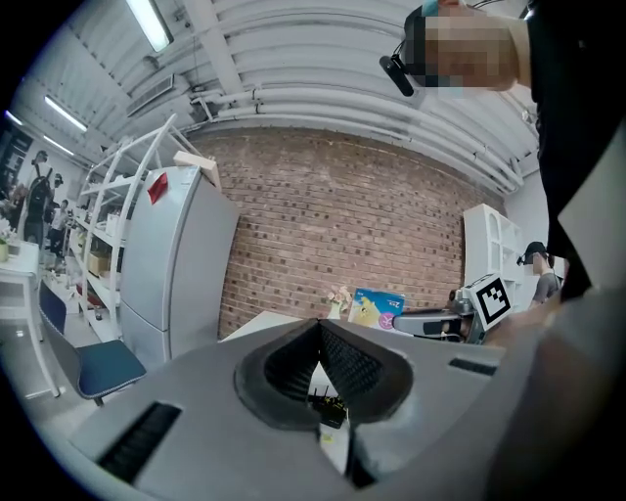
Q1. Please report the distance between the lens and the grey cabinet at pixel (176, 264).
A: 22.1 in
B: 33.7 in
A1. A

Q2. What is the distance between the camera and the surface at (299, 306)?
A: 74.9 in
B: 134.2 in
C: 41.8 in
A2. C

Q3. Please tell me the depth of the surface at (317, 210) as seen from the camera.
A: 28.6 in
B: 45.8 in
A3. B

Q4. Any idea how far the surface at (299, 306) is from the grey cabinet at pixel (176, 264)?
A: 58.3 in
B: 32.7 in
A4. B

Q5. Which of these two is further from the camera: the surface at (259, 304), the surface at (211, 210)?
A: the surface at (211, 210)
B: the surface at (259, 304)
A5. B

